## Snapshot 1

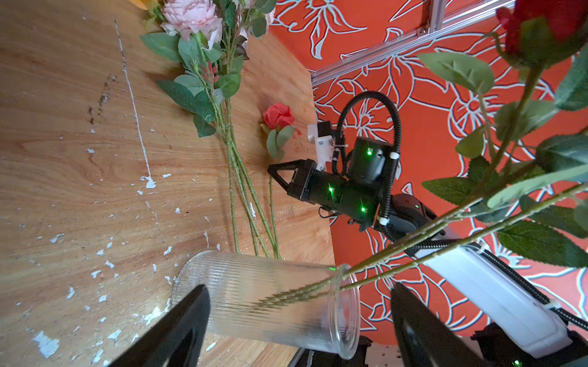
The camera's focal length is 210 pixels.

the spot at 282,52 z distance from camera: 56.8 cm
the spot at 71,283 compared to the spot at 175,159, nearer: the spot at 71,283
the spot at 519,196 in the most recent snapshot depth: 14.0 cm
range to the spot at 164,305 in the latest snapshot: 23.2 cm
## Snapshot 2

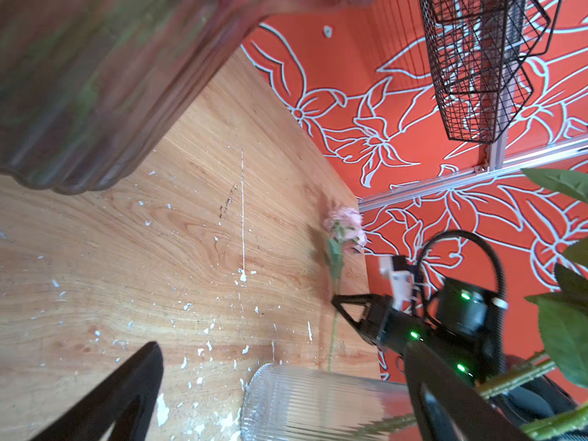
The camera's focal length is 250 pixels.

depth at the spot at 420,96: 55.2 cm
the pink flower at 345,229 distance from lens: 52.3 cm
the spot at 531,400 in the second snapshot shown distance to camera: 28.7 cm
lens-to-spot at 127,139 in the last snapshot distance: 13.3 cm
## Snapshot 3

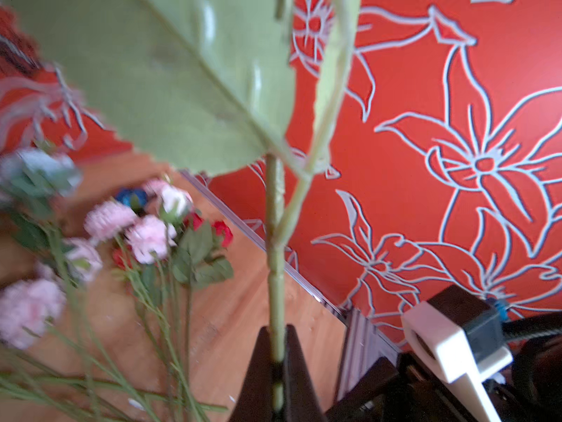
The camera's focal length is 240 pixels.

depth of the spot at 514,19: 35.4 cm
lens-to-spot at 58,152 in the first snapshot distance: 17.8 cm
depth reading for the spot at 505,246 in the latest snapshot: 48.6 cm
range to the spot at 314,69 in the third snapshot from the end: 76.1 cm
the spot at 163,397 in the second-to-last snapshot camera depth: 19.8 cm
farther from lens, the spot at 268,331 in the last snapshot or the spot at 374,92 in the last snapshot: the spot at 374,92 in the last snapshot
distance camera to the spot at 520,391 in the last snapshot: 18.9 cm
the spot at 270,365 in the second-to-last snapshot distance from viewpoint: 30.2 cm
